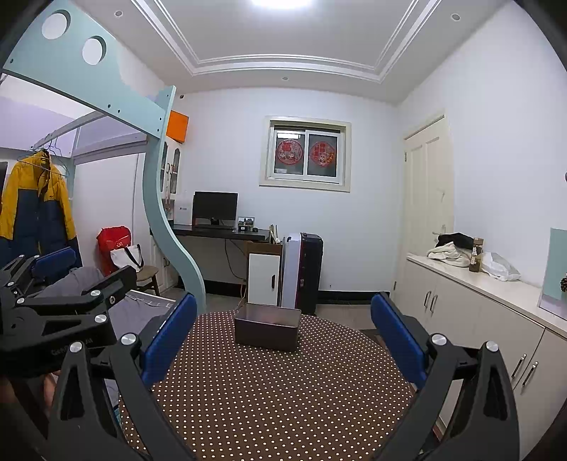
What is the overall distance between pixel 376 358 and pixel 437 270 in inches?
34.10

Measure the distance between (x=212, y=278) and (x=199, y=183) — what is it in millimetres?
1132

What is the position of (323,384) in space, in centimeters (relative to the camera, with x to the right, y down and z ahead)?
(7.3, 27.8, 32.7)

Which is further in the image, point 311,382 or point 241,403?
point 311,382

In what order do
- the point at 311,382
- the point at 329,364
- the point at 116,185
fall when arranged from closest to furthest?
the point at 311,382 < the point at 329,364 < the point at 116,185

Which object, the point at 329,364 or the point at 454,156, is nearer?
the point at 329,364

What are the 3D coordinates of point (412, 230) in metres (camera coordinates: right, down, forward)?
(1.364, -0.016, 2.040)

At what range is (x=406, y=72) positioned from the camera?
1544 millimetres

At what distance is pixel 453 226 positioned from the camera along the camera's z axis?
1.359m

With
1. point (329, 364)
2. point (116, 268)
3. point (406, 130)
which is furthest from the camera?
point (406, 130)

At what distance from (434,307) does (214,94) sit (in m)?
3.049

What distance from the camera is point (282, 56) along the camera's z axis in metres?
1.745

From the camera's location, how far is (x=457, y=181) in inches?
51.14

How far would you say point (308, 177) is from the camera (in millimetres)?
2461

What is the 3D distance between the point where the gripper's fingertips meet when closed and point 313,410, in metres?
0.282

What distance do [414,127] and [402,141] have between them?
0.338 metres

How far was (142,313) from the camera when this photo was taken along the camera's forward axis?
78.6cm

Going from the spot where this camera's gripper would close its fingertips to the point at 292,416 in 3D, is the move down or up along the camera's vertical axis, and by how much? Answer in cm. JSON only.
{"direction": "down", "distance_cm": 24.4}

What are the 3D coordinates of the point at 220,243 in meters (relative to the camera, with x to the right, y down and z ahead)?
(-0.719, 0.133, 2.454)

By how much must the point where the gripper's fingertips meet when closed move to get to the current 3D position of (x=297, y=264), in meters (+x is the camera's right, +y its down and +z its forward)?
(0.122, 0.239, 1.764)

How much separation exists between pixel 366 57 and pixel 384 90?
558 millimetres

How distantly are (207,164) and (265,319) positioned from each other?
2.258 metres

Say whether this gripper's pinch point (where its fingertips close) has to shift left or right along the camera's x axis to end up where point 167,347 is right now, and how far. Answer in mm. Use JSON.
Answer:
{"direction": "left", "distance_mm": 52}

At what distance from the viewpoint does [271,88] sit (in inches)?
89.59

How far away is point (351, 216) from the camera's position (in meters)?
2.387

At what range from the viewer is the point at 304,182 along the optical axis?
94.27 inches

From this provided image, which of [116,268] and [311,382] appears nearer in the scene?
[311,382]
